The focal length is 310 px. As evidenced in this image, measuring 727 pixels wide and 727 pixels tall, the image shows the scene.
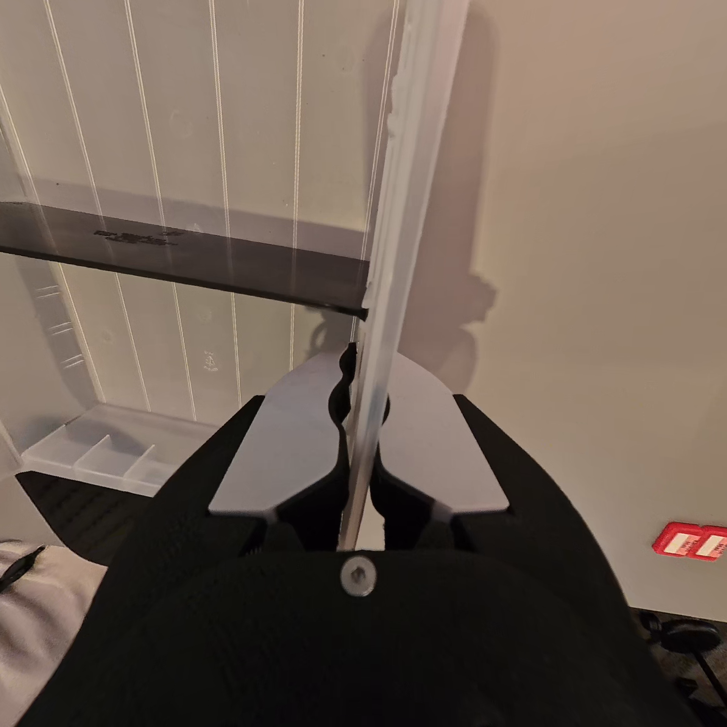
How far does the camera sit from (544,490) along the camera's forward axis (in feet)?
0.222

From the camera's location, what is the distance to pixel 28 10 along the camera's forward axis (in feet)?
0.404

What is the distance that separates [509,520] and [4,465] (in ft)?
0.849

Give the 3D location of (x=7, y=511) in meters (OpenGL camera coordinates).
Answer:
(-0.374, -0.155, -0.320)

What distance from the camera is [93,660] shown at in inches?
1.74

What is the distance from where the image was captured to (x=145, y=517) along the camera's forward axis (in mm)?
63

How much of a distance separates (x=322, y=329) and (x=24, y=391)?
0.583 ft

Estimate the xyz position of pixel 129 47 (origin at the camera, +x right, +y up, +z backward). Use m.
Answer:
(-0.095, 0.129, -0.124)

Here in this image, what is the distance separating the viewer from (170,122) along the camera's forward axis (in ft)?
0.442

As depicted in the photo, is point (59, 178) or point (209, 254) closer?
point (209, 254)

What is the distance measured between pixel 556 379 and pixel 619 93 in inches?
4.86

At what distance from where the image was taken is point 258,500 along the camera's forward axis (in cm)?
6.6

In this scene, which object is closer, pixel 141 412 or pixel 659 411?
pixel 659 411

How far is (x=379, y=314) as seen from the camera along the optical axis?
0.068 m

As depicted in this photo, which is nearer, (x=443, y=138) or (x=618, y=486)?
(x=443, y=138)

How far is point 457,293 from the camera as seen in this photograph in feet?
0.510

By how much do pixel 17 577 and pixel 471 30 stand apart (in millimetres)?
669

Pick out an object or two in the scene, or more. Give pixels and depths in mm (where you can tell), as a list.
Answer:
- clear plastic bin (417, 118)
- dark divider (189, 255): 114 mm
